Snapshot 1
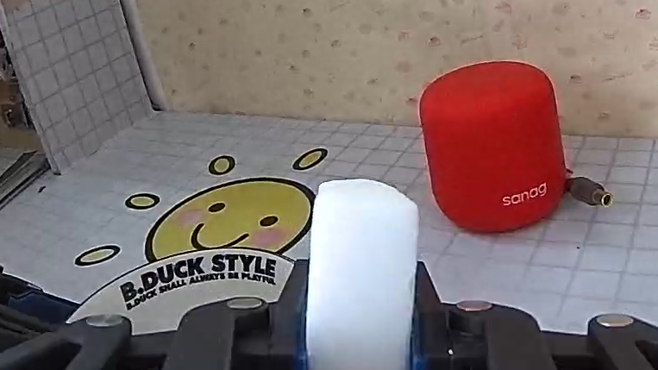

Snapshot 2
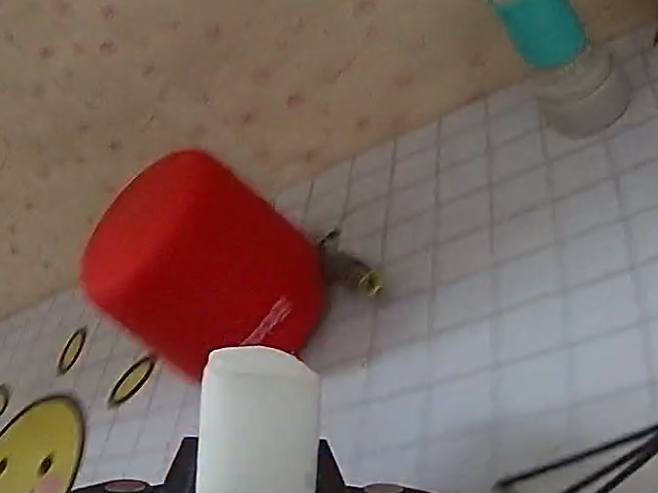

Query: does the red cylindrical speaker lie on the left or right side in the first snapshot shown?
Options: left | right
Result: right
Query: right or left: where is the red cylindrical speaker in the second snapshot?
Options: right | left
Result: left
